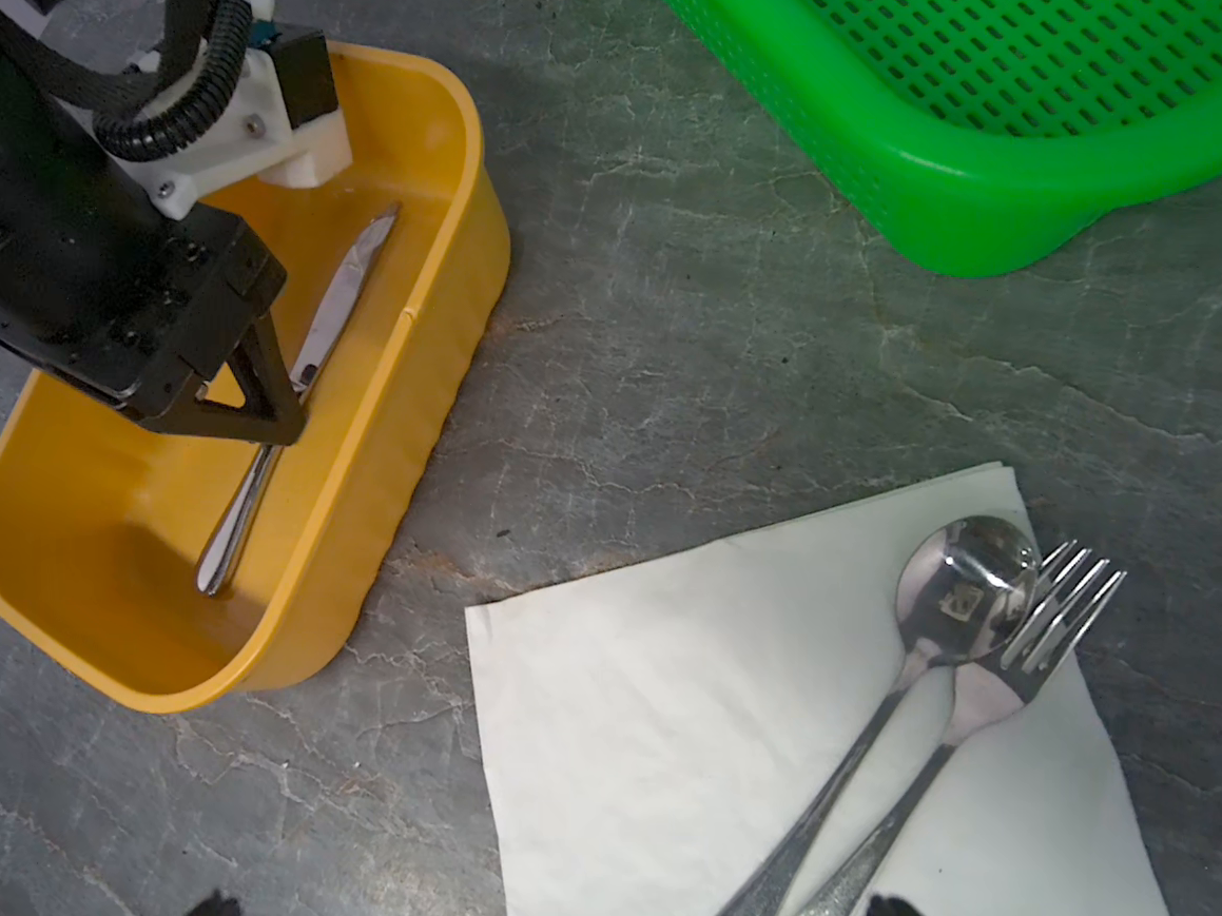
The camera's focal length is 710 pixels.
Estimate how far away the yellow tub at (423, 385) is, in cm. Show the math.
True size ≈ 24.3 cm
Opposite edges: (100, 692), (407, 55)
Size in pixels = √((407 - 100)² + (692 - 55)²) = 707 px
Distance = focal length × true size / size in pixels = 710 × 24.3 / 707 = 24.4 cm
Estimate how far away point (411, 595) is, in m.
0.292
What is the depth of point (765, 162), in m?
0.288
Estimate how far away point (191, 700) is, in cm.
23.4
